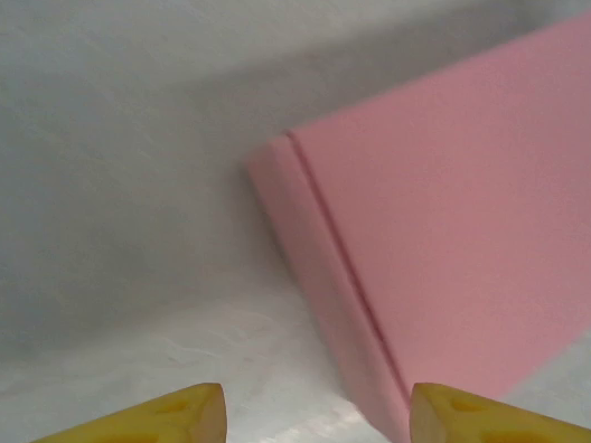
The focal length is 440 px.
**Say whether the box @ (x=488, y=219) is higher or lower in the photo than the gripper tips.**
higher

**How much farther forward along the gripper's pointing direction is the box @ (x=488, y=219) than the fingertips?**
approximately 5.9 centimeters

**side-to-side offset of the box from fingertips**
right by 5.4 centimeters

